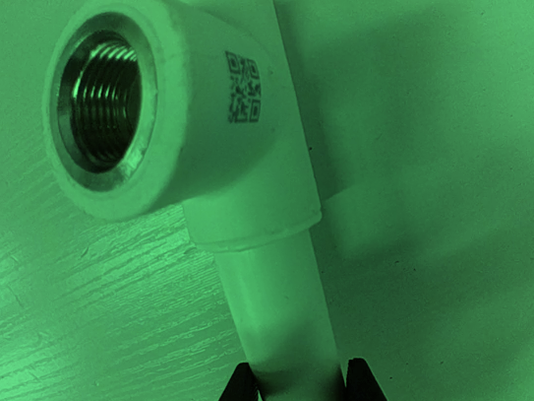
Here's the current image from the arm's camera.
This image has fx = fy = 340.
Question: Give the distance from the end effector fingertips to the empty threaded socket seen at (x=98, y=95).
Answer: 0.09 meters

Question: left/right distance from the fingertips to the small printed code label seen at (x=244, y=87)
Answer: 0.01 meters left

